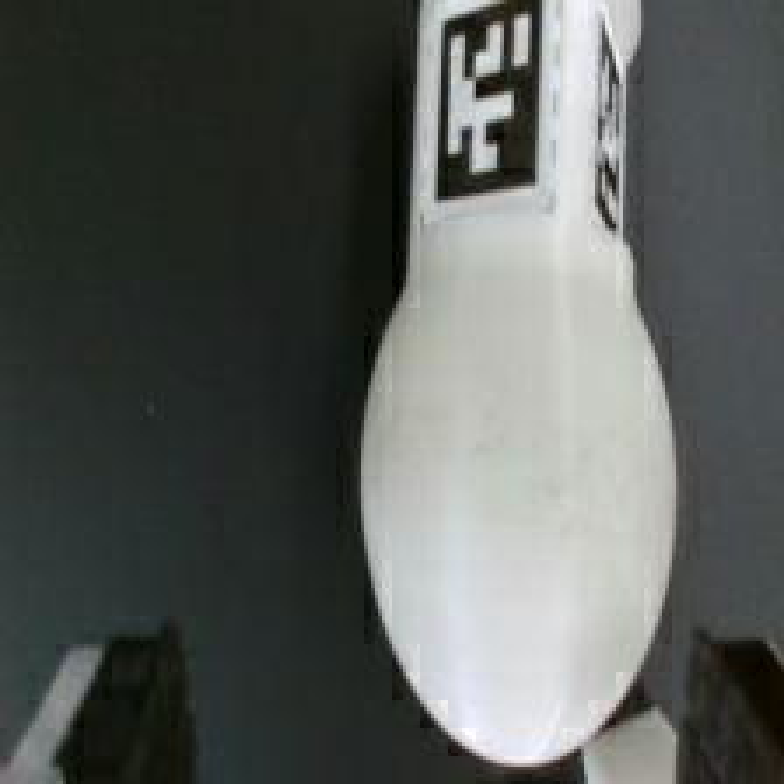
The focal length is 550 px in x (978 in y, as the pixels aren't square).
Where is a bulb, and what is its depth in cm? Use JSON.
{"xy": [519, 456], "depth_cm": 8.4}
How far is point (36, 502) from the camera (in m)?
0.142
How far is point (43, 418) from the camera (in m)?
0.141
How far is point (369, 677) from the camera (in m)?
0.143
